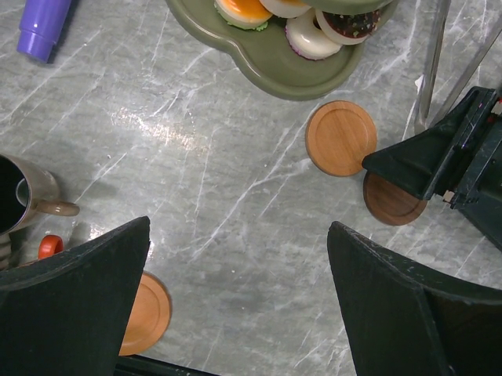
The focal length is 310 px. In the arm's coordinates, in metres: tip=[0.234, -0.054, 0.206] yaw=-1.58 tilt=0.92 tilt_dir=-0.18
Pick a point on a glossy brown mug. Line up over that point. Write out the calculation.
Glossy brown mug: pixel (28, 187)
Where the gripper would land: (205, 209)
Error right in the image ≈ -0.140 m
Error up in the image ≈ 0.019 m
Image right, in the arm's axes = (cos(yaw), sin(yaw)) = (cos(-1.58), sin(-1.58)) = (-0.009, -1.000)
Image up, in the arm's axes = (-sin(yaw), cos(yaw)) = (1.000, -0.009)
Move = error right × image right + error up × image up = -0.140 × (-0.009, -1.000) + 0.019 × (1.000, -0.009) = (0.020, 0.140) m
New position = tip + move = (0.234, -0.054) + (0.020, 0.140) = (0.254, 0.086) m
Length of the move = √(0.020² + 0.140²) = 0.141 m
Lined up to begin with (within 0.02 m)? 0.141 ≥ 0.02, so no
